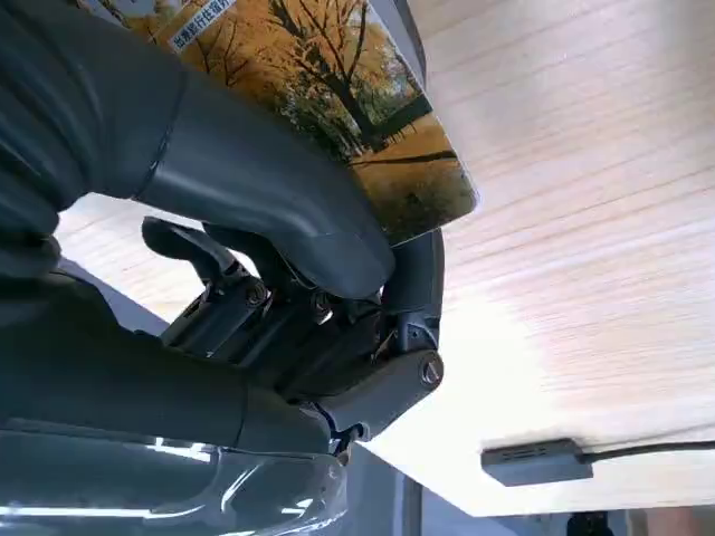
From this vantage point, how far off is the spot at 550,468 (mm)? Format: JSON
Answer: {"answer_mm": 344}
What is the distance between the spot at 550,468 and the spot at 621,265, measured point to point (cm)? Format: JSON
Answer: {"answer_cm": 23.5}
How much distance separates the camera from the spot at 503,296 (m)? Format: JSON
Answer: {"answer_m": 0.195}
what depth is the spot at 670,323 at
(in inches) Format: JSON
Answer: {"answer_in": 7.7}
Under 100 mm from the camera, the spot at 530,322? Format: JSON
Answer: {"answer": false}
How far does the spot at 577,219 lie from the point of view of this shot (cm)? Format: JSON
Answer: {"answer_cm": 15.3}
